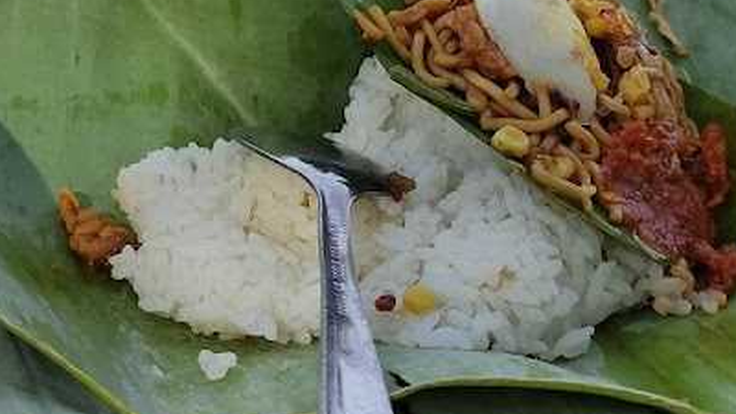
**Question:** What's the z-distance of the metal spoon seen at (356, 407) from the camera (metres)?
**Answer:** 0.637 m

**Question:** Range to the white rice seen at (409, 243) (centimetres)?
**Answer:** 77.2 cm

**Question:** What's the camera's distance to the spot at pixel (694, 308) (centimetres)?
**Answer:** 77.1 cm

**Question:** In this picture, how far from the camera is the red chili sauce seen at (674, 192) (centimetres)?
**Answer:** 79.6 cm

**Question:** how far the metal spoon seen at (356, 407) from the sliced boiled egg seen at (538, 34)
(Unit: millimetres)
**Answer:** 184 mm

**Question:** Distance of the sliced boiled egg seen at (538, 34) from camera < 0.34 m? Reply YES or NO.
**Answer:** NO

